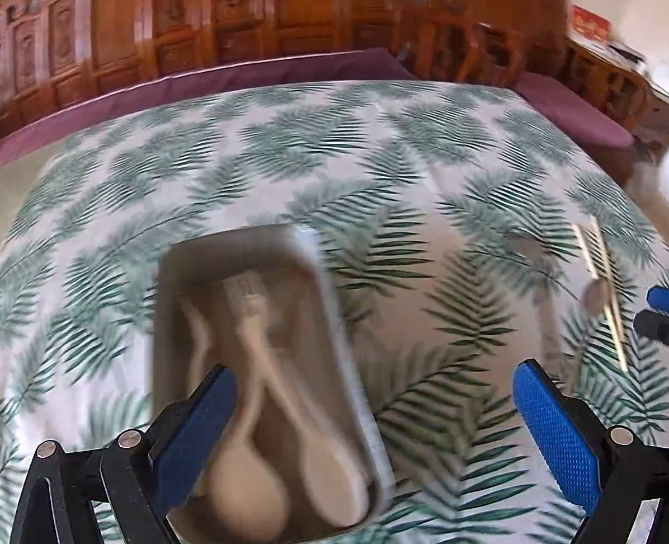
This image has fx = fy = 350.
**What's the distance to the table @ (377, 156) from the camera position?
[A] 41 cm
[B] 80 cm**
A

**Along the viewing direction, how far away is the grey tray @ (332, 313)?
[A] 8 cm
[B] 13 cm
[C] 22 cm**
C

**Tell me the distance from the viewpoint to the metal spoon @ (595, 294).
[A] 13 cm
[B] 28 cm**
B

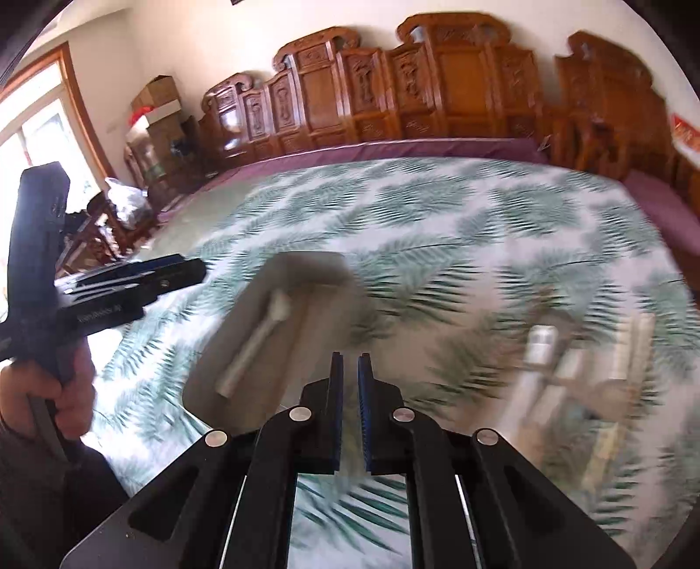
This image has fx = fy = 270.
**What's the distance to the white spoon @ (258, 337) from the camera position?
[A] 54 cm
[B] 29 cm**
B

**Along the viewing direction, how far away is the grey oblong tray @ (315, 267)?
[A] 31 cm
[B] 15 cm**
A

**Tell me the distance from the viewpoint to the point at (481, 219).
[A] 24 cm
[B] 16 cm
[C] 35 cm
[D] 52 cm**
C

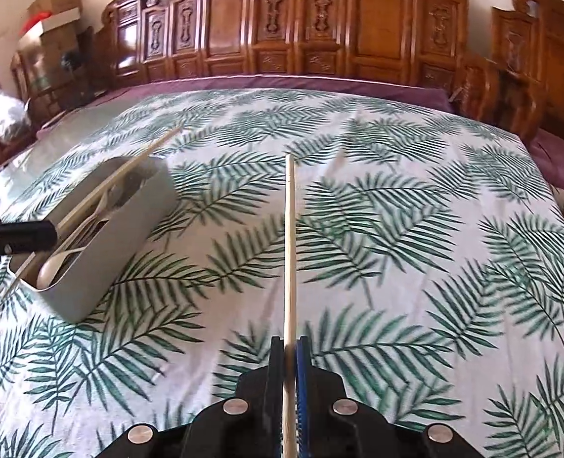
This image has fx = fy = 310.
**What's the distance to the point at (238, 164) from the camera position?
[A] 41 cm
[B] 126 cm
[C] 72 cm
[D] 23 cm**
A

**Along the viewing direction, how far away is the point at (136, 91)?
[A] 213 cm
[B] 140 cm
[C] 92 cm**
B

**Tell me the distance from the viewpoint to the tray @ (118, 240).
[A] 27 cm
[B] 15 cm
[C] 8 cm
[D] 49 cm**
A

